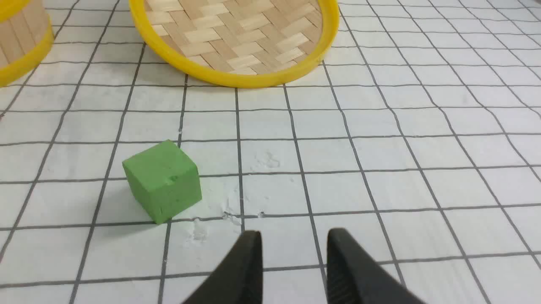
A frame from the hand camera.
Point x=127, y=225 sits 250 millimetres from the camera.
Looking through the camera, point x=513, y=150 is about 330 millimetres away.
Out of point x=394, y=104 and point x=266, y=174, closest to the camera is point x=266, y=174.
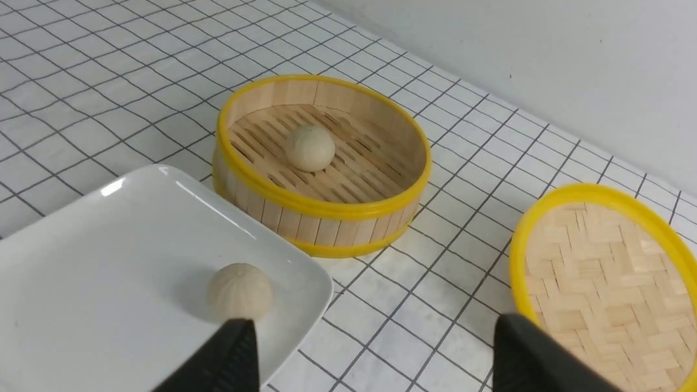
Point x=67, y=145 sits 605 millimetres from the camera.
Looking through the camera, point x=602, y=73 is about 783 millimetres away.
Out of point x=174, y=355 and point x=18, y=4, closest to the camera is point x=174, y=355.
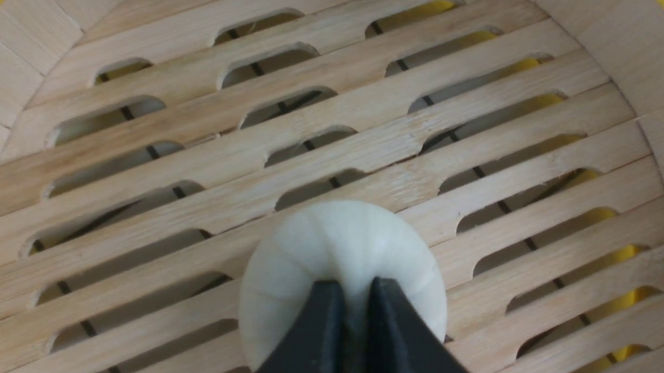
Point x=404, y=354 sits 83 millimetres from the camera.
Looking through the camera, point x=505, y=82 is about 162 millimetres away.
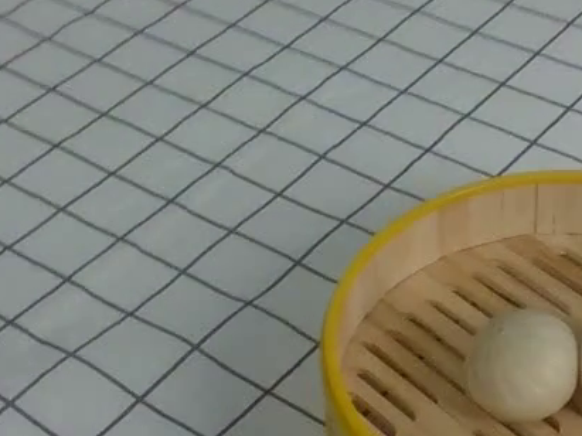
Point x=123, y=309 sits 682 millimetres from the camera.
Looking through the camera, point x=146, y=217 is about 742 millimetres away.
